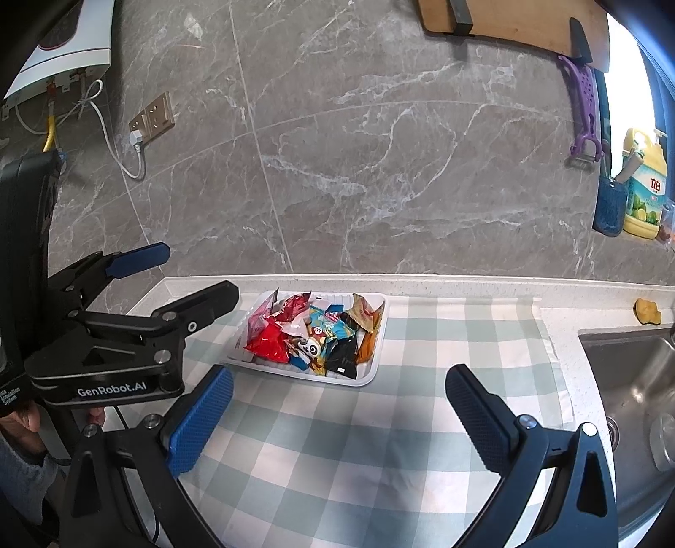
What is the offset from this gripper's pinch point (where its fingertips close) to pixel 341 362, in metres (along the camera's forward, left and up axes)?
(0.239, -0.003, -0.066)

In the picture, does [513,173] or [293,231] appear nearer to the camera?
[513,173]

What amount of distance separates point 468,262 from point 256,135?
16.97 inches

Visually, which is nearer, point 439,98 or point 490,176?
point 439,98

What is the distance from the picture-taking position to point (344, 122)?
32.7 cm

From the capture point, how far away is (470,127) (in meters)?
0.28

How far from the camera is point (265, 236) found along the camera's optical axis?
0.49 metres

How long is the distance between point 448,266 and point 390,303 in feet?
0.42

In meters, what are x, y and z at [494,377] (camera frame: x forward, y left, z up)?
(0.315, -0.228, -0.124)

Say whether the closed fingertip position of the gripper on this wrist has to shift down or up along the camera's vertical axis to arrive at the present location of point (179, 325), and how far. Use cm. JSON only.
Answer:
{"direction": "up", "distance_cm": 2.1}

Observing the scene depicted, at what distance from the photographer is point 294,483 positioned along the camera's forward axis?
24.8 centimetres

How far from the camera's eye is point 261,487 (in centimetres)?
24.4

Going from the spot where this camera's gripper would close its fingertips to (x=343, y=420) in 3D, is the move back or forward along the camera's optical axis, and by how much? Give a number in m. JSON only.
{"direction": "forward", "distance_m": 0.186}

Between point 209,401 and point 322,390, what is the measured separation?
293mm

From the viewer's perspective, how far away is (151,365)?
0.07 m

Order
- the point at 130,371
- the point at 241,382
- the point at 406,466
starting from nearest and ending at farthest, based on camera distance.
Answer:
the point at 130,371 → the point at 406,466 → the point at 241,382

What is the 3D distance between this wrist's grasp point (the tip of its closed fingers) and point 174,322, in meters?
0.08

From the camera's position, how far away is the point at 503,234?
36.2 centimetres

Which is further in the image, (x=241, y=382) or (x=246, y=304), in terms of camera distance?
(x=246, y=304)

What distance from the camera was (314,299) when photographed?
46.5cm

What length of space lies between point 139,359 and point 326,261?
429 millimetres

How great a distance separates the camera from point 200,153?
1.335 feet

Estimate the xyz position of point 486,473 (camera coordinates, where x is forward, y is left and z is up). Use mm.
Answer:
(209, -172, -212)

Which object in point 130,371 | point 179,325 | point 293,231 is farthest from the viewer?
point 293,231

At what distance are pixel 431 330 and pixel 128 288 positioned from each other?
0.76 m

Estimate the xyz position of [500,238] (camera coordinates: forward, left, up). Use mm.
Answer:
(368, -274, 90)

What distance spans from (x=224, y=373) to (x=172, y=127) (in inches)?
21.97
